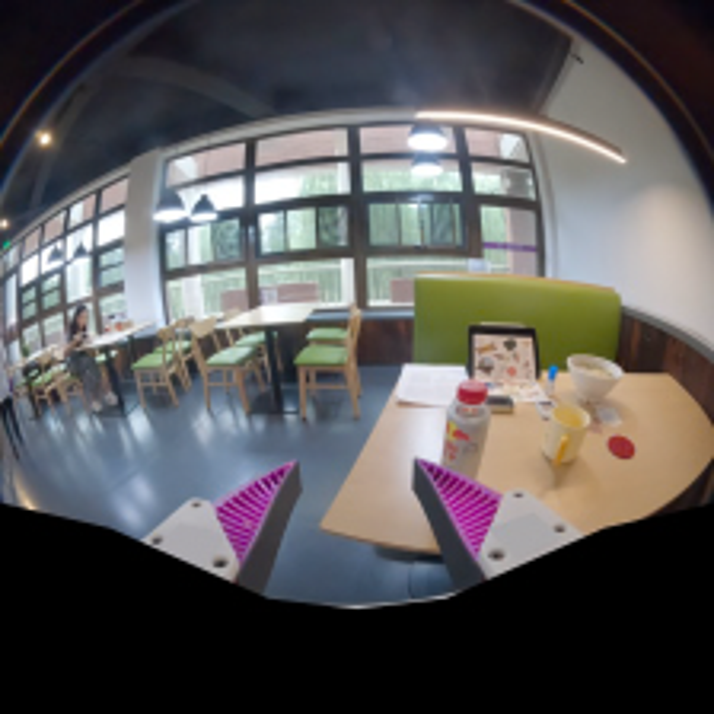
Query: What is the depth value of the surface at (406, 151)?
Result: approximately 2563 mm
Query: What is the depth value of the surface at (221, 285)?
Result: approximately 3070 mm
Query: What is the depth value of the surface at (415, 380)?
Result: approximately 808 mm
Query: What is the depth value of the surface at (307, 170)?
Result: approximately 2657 mm
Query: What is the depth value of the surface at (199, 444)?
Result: approximately 1733 mm
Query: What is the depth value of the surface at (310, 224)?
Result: approximately 2883 mm
